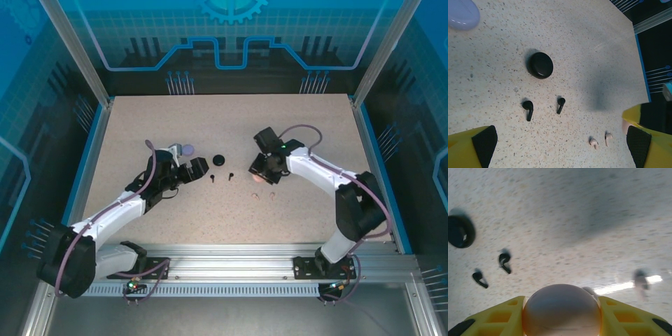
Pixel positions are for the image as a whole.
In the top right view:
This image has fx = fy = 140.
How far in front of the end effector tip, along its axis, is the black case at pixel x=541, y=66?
Looks like 157 millimeters.
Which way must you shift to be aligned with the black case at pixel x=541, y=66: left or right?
That's left.
